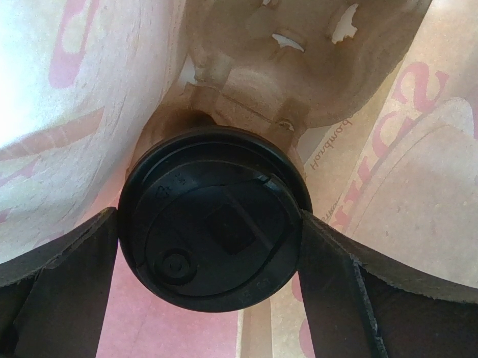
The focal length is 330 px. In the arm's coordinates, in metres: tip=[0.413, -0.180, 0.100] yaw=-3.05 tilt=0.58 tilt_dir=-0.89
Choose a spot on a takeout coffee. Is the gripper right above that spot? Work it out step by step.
Takeout coffee: at (209, 209)
Spot straight below the gripper: (207, 219)
Offset right in the image ≈ 0.005 m
Offset up in the image ≈ 0.013 m
Image right, in the arm's axes = (cos(yaw), sin(yaw)) = (cos(-3.05), sin(-3.05)) = (-0.996, -0.091)
Image up, in the arm's axes = (-sin(yaw), cos(yaw)) = (0.091, -0.996)
Move = offset right × image right + offset up × image up = 0.005 × (-0.996, -0.091) + 0.013 × (0.091, -0.996) = (-0.004, -0.013) m
New position = tip + move = (0.413, -0.180) + (-0.004, -0.013) = (0.409, -0.193) m
Distance to move = √((-0.004)² + (-0.013)²) = 0.014 m
Lined up (within 0.02 m)? 0.014 < 0.02, so yes
